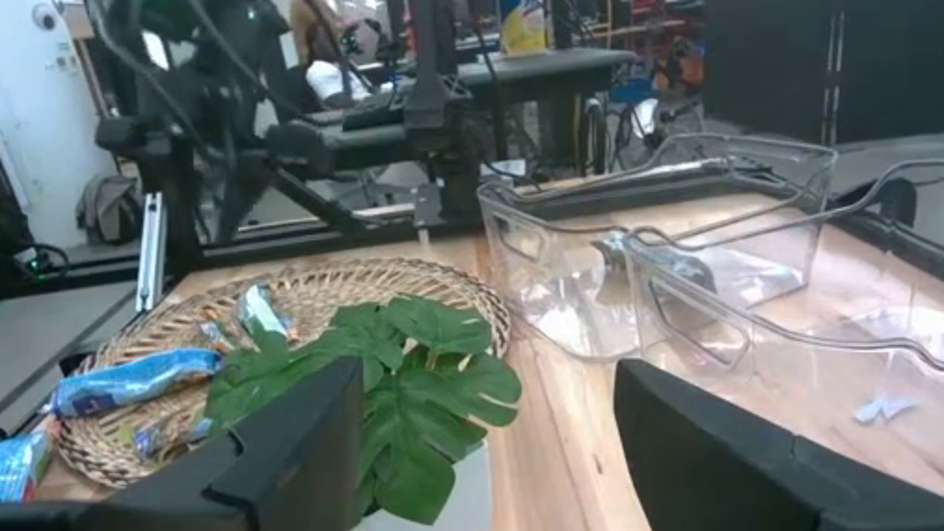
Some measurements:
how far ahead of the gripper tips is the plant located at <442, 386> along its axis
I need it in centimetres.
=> 10.7
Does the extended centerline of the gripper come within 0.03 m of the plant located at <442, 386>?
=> No.
